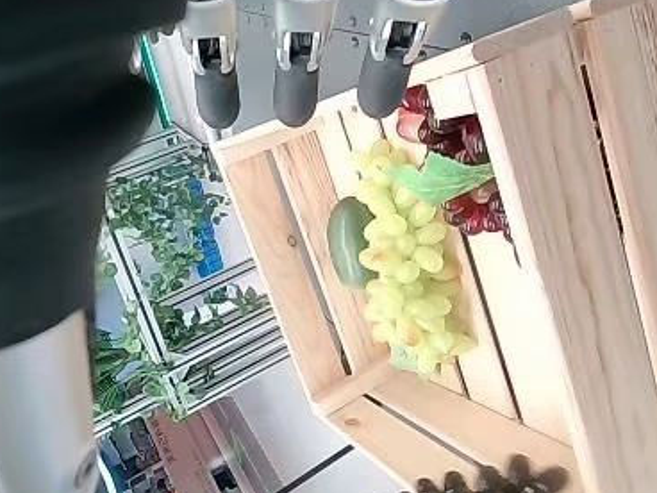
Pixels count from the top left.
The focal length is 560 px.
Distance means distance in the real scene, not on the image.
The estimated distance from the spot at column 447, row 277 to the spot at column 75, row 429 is 16.5 inches.
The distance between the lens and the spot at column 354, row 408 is 23.4 inches.
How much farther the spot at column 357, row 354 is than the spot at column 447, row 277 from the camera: 5.7 inches.
